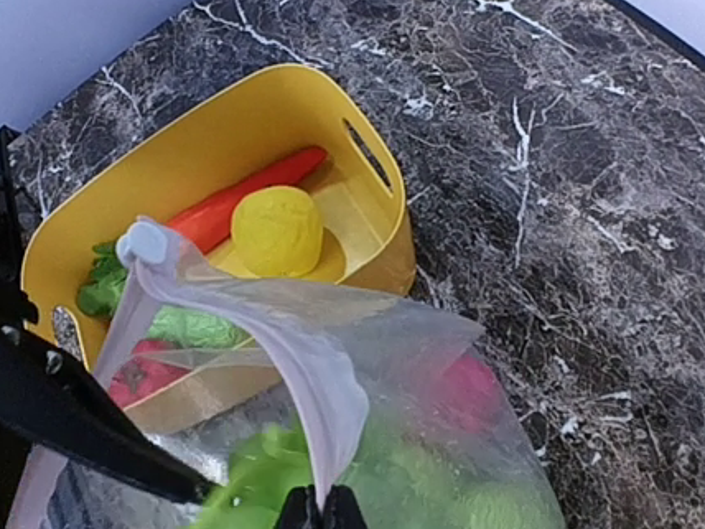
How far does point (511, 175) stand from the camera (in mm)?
469

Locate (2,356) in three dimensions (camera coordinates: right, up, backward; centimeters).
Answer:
(-7.5, -2.1, -10.5)

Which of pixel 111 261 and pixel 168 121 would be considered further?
pixel 168 121

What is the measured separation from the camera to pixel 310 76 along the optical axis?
1.403ft

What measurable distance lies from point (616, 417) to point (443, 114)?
0.309 metres

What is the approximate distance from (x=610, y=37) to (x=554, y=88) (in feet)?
0.309

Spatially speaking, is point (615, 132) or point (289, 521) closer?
point (289, 521)

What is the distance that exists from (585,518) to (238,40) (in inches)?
24.57

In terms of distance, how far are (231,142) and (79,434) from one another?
40.4cm

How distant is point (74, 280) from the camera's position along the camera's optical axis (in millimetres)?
481

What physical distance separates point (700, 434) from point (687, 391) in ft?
0.110

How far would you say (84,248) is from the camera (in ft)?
1.580

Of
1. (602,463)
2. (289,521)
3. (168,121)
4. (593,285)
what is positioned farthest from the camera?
(168,121)

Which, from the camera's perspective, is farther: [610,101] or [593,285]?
[610,101]

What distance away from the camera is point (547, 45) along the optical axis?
20.25 inches

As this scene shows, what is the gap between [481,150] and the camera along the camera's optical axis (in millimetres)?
488

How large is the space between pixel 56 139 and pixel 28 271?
328 millimetres

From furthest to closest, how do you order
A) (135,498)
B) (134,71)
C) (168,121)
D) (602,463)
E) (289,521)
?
1. (134,71)
2. (168,121)
3. (135,498)
4. (602,463)
5. (289,521)

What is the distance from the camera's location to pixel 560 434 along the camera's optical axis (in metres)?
0.376

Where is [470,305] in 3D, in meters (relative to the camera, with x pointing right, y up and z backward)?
(0.092, -0.033, -0.435)

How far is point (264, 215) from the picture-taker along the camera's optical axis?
0.436 meters

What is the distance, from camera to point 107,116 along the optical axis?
66.4cm

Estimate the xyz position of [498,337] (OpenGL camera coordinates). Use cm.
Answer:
(11.1, -5.6, -41.8)
